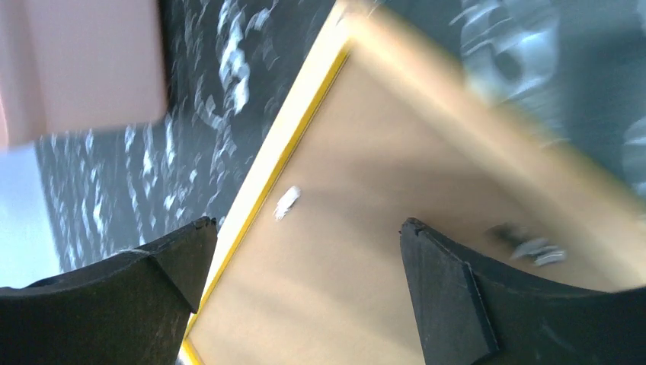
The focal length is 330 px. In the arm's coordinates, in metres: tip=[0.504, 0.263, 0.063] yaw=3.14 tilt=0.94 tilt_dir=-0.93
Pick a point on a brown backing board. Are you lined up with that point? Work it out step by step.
Brown backing board: at (308, 304)
Going straight down, the gripper lands at: (350, 209)
Error right in the picture ~ -0.032 m
Error up in the picture ~ -0.067 m
Picture right, in the arm's axes = (cos(yaw), sin(yaw)) = (cos(3.14), sin(3.14)) = (-1.000, 0.002)
Picture up, in the arm's axes = (-sin(yaw), cos(yaw)) = (-0.002, -1.000)
Move = error right * picture right + error up * picture up = -0.032 * (-1.000, 0.002) + (-0.067) * (-0.002, -1.000) = (0.032, 0.067) m
Target = tip + move = (0.504, 0.263) + (0.032, 0.067) = (0.536, 0.330) m
Length of the move = sqrt(0.032**2 + 0.067**2) = 0.074 m
Lined up (within 0.02 m)? 0.074 >= 0.02, so no
